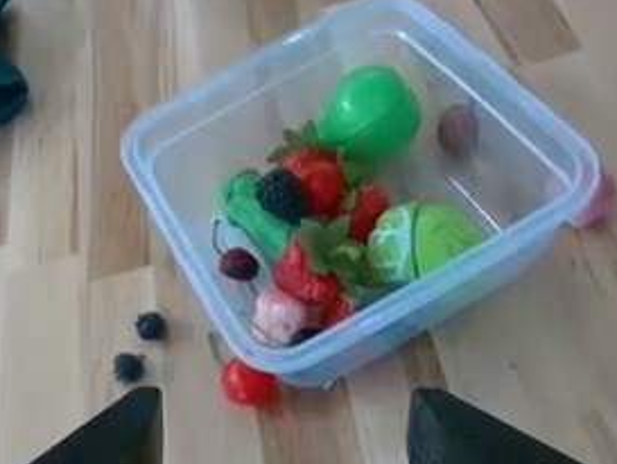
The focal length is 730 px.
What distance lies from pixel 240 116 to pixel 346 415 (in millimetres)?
164

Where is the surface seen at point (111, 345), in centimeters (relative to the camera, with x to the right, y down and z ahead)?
(-10.3, 5.9, 37.1)

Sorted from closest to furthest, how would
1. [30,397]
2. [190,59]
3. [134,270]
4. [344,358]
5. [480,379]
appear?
[344,358] < [480,379] < [30,397] < [134,270] < [190,59]

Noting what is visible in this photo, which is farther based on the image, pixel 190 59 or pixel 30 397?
pixel 190 59

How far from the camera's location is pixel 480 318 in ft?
1.136

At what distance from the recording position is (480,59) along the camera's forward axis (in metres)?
0.350

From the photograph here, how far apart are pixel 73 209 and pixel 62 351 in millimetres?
98

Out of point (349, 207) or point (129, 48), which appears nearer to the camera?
point (349, 207)

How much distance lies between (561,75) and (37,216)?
0.311m

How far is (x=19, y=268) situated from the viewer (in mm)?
411

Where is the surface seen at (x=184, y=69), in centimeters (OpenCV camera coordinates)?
(-8.3, -10.6, 48.7)

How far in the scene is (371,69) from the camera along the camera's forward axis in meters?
0.390

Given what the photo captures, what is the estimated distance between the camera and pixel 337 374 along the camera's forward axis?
0.325 m

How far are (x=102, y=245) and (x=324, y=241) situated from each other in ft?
0.471

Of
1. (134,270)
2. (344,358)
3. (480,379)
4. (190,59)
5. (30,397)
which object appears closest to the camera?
(344,358)

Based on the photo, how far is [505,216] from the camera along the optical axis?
376mm

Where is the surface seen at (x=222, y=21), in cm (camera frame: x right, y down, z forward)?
(-5.9, -14.2, 50.8)

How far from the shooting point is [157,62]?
0.497 m

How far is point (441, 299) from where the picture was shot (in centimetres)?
30.2

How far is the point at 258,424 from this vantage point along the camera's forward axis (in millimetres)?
332

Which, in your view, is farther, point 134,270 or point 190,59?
point 190,59

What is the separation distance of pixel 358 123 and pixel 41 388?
8.31 inches

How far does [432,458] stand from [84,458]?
46 millimetres
